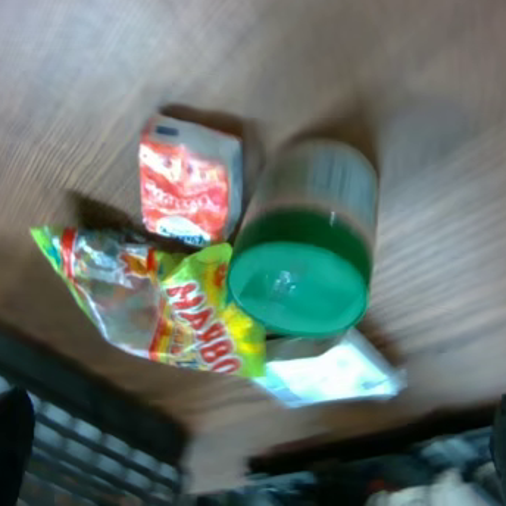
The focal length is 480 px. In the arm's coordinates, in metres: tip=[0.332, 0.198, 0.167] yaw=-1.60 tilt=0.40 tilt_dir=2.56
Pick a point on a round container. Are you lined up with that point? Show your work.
Round container: at (303, 247)
Spot straight below the gripper: (348, 52)
Error right in the picture ≈ -0.005 m
Error up in the picture ≈ -0.048 m
Picture right, in the arm's axes = (cos(yaw), sin(yaw)) = (cos(-1.60), sin(-1.60)) = (-0.029, -1.000)
Picture up, in the arm's axes = (-sin(yaw), cos(yaw)) = (1.000, -0.029)
Move = error right · picture right + error up · picture up = -0.005 · (-0.029, -1.000) + (-0.048) · (1.000, -0.029) = (-0.048, 0.006) m
Goal = tip + move = (0.332, 0.198) + (-0.048, 0.006) = (0.284, 0.204) m
Distance to move = √((-0.048)² + 0.006²) = 0.048 m
Lined up (within 0.02 m)? 0.048 ≥ 0.02, so no
